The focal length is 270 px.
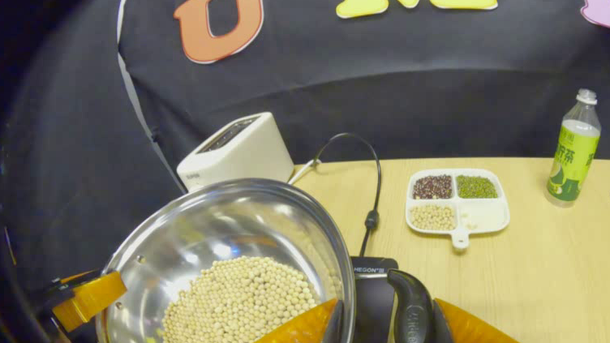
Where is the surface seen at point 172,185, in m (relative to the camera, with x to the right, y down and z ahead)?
(-0.410, 0.030, 0.715)

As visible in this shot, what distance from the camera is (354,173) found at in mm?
526

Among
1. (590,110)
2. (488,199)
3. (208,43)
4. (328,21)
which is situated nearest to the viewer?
(590,110)

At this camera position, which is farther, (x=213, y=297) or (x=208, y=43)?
(x=208, y=43)

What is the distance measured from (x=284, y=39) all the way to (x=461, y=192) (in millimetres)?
559

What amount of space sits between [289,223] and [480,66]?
1.767 feet

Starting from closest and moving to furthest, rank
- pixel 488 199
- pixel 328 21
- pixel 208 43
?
pixel 488 199 < pixel 328 21 < pixel 208 43

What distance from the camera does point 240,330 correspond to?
188 millimetres

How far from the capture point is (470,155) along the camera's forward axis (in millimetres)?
552

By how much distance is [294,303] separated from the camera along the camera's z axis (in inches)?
7.68

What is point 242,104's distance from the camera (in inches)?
26.98

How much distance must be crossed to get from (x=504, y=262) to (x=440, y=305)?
0.220 metres

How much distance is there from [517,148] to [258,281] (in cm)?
65.3

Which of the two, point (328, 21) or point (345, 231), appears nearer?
point (345, 231)

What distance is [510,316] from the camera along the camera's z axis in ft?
0.555

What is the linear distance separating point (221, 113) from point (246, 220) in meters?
0.542

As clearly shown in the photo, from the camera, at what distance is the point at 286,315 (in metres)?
0.186

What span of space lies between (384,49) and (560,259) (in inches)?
22.42

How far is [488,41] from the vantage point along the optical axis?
397mm

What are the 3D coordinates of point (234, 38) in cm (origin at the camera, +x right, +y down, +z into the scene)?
(-21.3, -39.2, 58.2)

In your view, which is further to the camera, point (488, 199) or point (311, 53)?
point (311, 53)

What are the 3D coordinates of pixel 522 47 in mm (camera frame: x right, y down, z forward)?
(433, -346, 360)

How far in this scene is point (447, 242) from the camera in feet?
0.989
